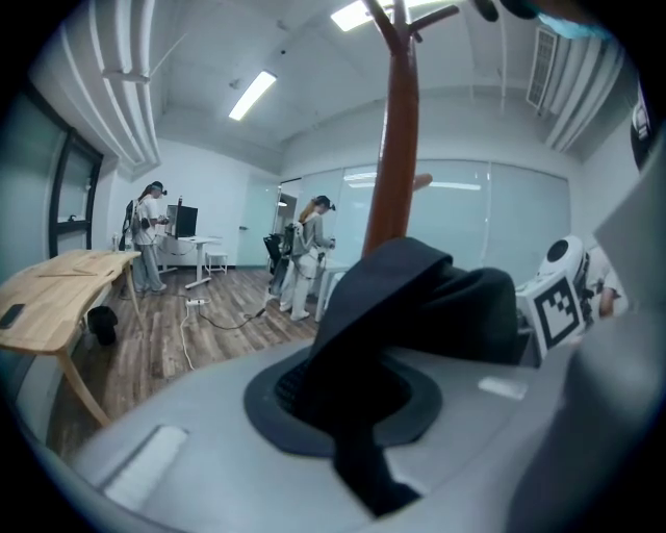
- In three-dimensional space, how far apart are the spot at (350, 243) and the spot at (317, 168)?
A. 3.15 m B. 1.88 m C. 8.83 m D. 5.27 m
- B
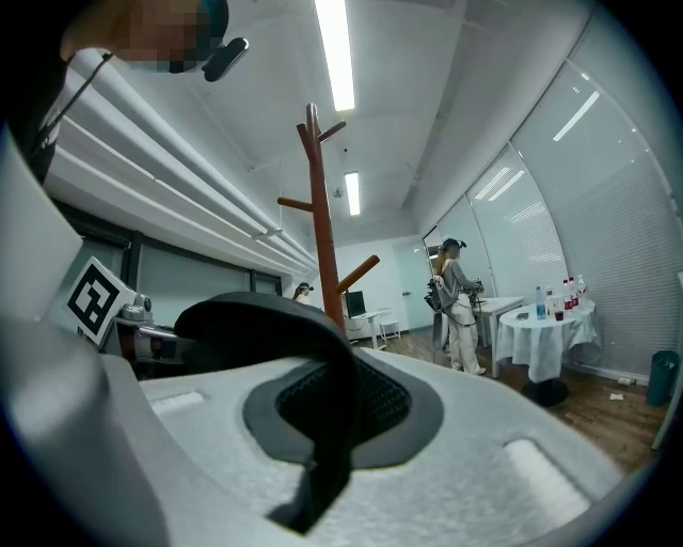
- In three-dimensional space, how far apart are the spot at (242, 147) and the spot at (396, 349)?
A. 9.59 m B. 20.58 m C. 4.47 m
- C
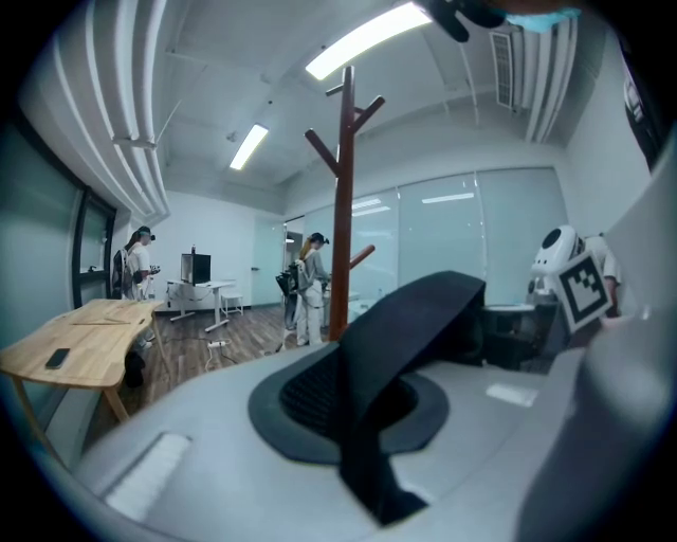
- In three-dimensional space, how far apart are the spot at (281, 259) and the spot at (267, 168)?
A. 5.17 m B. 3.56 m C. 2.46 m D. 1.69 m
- C
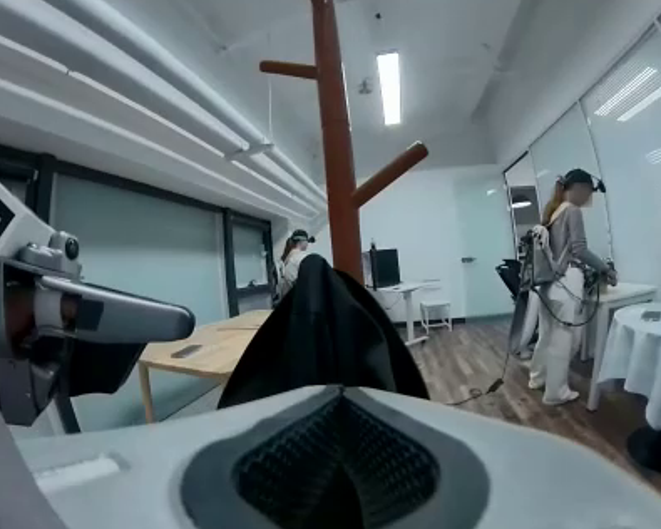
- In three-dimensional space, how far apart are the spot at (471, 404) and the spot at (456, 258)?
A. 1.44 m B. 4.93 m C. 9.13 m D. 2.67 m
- D
